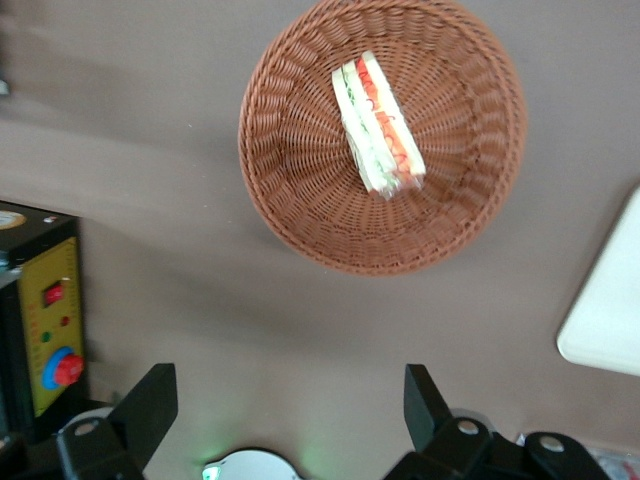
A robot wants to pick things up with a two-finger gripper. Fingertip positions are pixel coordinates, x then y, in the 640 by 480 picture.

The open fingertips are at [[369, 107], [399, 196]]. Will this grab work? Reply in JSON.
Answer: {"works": false, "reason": "slips"}

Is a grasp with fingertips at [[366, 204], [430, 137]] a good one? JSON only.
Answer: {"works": true}

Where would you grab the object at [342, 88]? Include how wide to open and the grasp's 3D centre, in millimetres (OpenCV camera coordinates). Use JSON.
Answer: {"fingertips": [[346, 180], [426, 125]], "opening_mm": 87, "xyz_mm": [58, -85, 361]}

